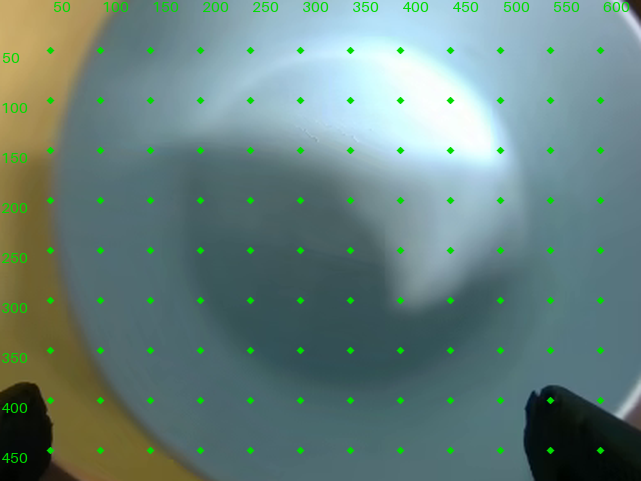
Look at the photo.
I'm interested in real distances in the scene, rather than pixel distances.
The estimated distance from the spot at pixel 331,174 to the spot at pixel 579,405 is 0.084 m.
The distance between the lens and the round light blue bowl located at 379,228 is 0.147 m.
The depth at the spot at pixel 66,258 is 0.097 m.
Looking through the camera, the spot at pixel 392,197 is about 0.148 m away.
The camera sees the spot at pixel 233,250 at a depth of 0.143 m.
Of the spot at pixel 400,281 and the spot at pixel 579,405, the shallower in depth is the spot at pixel 579,405.
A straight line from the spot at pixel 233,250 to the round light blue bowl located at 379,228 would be 0.040 m long.
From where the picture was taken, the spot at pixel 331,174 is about 0.148 m away.
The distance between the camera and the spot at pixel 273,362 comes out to 0.138 m.
